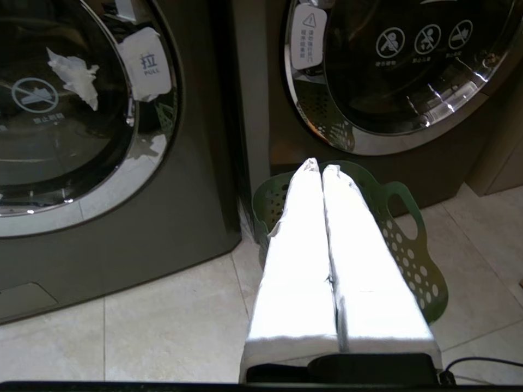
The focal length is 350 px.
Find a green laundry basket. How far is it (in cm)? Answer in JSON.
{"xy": [422, 275], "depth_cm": 61.9}
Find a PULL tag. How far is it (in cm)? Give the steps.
Location: (313, 22)
Edges: (290, 35), (322, 39)
Size in the image = √((322 − 290)² + (39 − 35)²) = 32 px
True size ≈ 5.0 cm
Depth = focal length × true size ÷ size in the image = 350 × 5.0 ÷ 32 = 54.7 cm
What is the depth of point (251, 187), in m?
0.775
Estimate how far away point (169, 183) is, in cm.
67.2
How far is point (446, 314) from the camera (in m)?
0.836
